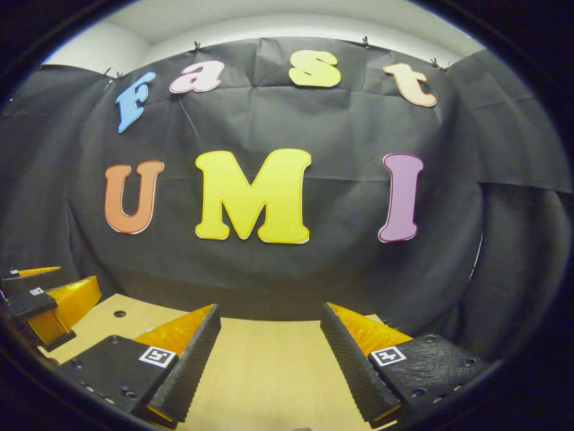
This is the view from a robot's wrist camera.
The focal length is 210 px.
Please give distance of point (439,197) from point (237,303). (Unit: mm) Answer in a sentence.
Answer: In the real scene, point (439,197) and point (237,303) are separated by 796 millimeters, point to point.
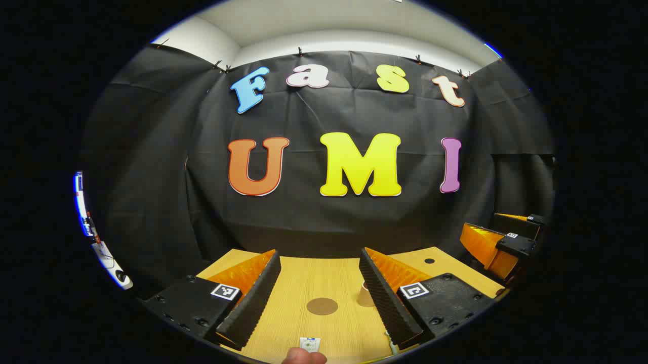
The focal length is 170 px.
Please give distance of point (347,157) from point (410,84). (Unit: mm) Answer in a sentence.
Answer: In the real scene, point (347,157) and point (410,84) are separated by 629 millimeters, point to point.
